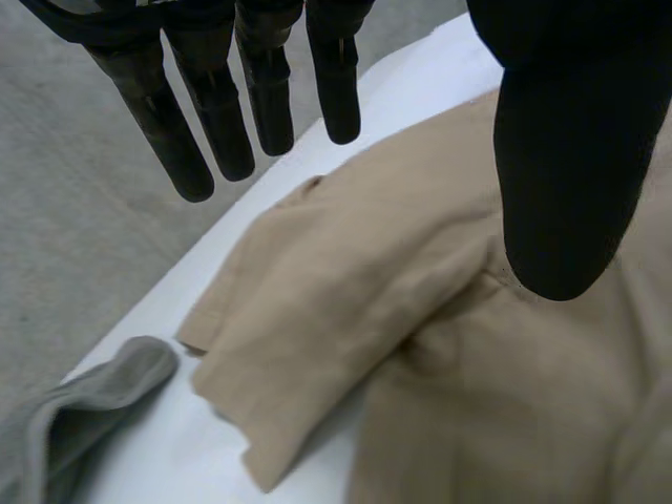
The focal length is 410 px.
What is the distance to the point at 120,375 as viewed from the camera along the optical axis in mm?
383

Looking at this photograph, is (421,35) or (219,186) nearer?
(219,186)

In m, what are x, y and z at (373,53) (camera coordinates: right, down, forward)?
(0.085, -0.477, 0.965)

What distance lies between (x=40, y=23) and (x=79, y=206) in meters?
0.26

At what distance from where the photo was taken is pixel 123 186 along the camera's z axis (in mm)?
656

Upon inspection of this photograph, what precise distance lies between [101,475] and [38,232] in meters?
0.41

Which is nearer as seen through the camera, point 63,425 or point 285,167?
point 63,425

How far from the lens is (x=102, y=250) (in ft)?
2.11

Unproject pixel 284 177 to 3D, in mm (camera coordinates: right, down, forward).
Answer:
(-88, -129, 684)

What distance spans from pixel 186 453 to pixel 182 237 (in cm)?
47.7

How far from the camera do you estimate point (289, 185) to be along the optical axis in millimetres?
632

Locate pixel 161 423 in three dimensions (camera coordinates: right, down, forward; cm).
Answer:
(-14.9, 14.3, 34.8)

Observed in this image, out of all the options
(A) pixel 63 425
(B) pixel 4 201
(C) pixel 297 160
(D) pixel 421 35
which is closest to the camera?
(A) pixel 63 425

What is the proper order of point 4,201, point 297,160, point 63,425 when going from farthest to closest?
point 297,160
point 4,201
point 63,425

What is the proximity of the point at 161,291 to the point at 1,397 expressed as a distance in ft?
0.83

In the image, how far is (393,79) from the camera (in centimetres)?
73.0

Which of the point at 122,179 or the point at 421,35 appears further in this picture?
the point at 421,35

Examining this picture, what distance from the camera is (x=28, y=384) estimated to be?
59.1cm

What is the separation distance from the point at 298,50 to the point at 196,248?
1.514 feet

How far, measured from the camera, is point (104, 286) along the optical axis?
64.6 centimetres

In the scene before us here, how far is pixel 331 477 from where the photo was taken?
22.2 centimetres

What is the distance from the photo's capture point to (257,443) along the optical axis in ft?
0.84

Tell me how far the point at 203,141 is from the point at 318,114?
10.41 inches
